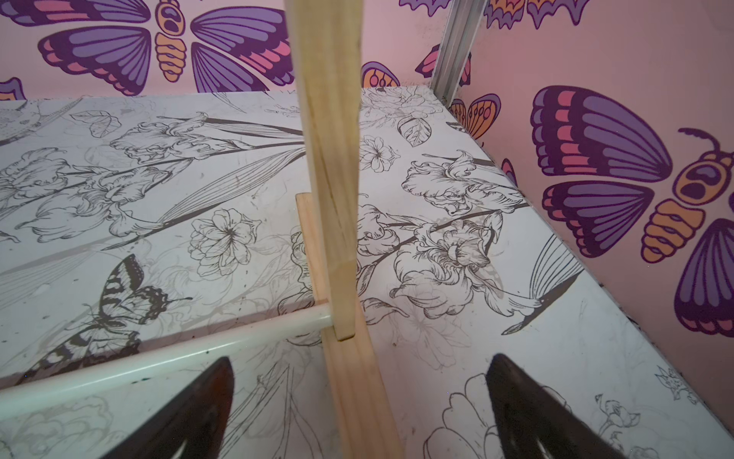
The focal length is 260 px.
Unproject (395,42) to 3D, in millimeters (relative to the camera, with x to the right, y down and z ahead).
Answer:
(54, -267, 405)

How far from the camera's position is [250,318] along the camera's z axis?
0.176 metres

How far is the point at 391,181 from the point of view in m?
0.278

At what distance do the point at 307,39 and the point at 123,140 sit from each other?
13.27 inches

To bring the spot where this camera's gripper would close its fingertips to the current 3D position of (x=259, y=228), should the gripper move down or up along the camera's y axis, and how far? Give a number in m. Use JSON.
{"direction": "up", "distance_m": 0.048}

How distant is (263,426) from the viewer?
0.141 m

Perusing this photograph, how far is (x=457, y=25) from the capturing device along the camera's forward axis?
39.8cm

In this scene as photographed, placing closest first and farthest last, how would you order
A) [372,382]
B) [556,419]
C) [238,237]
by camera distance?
[556,419] < [372,382] < [238,237]

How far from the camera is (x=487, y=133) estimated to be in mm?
403

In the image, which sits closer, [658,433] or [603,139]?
[658,433]

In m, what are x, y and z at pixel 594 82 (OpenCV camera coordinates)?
(0.231, -0.131, 0.254)

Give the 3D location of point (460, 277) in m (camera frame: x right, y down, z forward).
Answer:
(0.082, 0.040, 0.212)

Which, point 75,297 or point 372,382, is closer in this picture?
point 372,382

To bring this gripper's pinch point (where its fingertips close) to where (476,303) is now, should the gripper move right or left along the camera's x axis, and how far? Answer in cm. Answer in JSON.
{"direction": "right", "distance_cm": 8.9}

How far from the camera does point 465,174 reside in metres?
0.297

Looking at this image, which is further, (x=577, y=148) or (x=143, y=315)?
(x=577, y=148)

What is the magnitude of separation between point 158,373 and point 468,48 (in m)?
0.516

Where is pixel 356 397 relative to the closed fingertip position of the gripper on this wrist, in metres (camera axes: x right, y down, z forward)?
(-0.003, 0.039, 0.049)

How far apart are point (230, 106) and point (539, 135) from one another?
1.296ft

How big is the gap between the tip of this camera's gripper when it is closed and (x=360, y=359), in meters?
0.066

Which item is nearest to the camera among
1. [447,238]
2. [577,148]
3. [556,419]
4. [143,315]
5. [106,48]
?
[556,419]

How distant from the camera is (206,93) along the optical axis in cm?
35.4

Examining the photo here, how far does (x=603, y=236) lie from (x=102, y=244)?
0.453m

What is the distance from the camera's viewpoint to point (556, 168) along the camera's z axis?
303 mm

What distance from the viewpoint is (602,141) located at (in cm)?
25.4

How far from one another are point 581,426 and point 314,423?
0.415 ft

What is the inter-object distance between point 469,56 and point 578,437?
1.582ft
